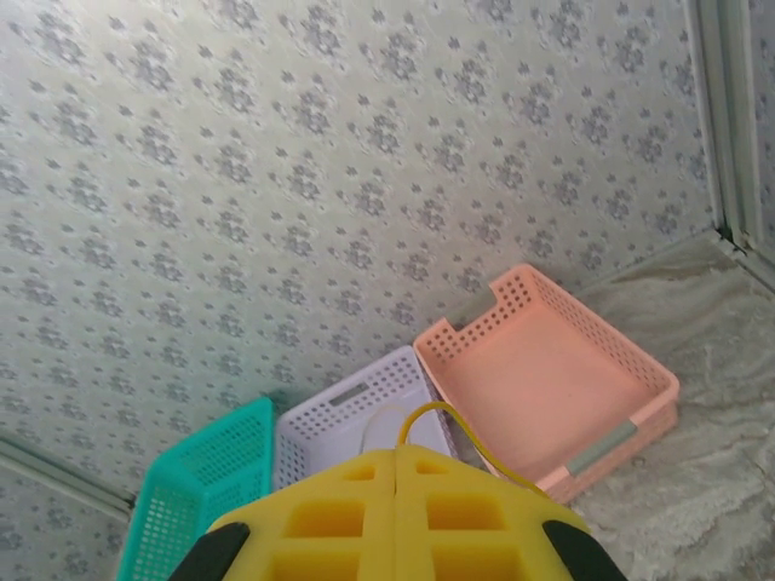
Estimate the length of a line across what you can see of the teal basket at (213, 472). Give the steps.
Real span ≈ 27.6 cm
Edges: (124, 551), (272, 424)
Span in the image = √((272 − 124)² + (551 − 424)²) = 195 px
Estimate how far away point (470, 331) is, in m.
0.72
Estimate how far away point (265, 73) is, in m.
0.51
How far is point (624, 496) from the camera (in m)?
0.50
